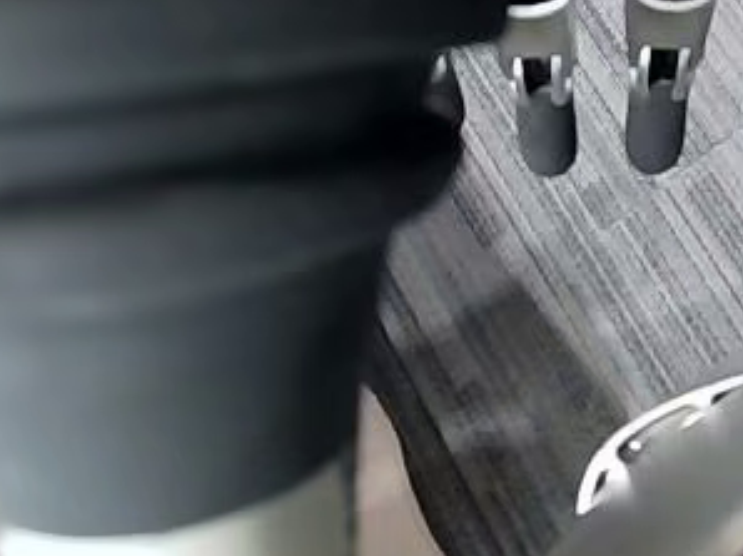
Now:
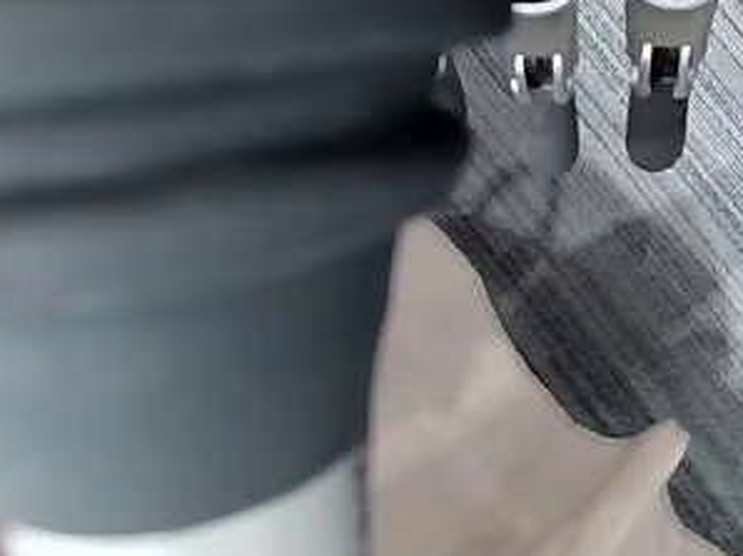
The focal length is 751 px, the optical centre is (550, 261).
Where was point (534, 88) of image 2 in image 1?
on the gripper
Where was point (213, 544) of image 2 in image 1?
on the gripper
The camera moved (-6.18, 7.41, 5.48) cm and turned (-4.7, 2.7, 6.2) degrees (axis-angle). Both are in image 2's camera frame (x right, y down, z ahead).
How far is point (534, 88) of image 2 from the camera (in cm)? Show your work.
In image 1: it moves with the camera, so can't triangulate
Depth ≈ 16.1 cm
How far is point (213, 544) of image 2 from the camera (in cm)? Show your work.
In image 1: it moves with the camera, so can't triangulate
Depth ≈ 6.1 cm
